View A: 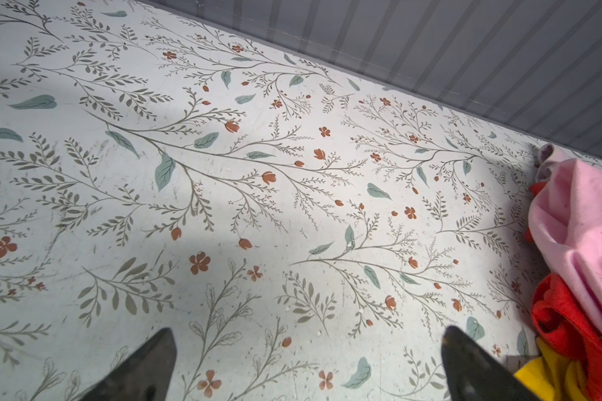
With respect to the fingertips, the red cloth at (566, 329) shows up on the right side of the frame.
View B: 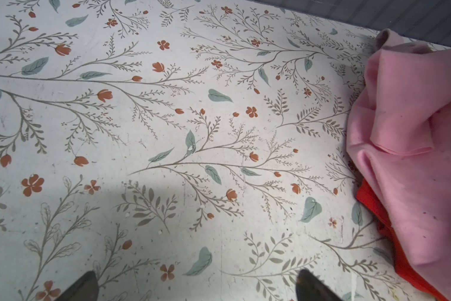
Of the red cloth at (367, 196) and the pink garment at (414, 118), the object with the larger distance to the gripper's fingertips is the pink garment.
